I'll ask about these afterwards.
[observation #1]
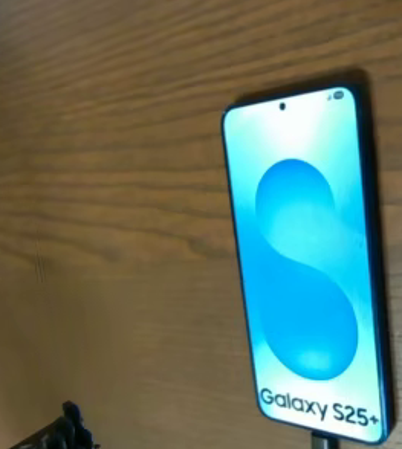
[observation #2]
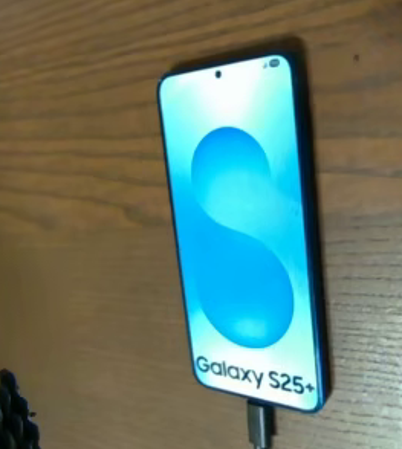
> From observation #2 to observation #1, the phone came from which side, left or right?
left
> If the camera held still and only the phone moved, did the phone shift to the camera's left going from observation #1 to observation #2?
yes
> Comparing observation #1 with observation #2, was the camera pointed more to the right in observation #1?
no
